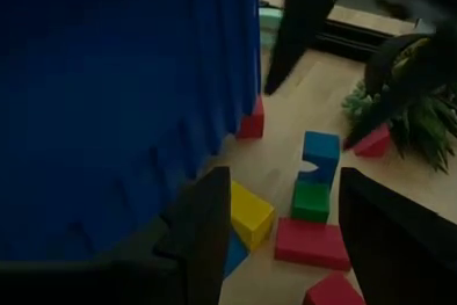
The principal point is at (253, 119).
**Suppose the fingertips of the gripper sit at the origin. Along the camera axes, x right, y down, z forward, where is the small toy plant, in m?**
(0.163, -0.010, 0.263)

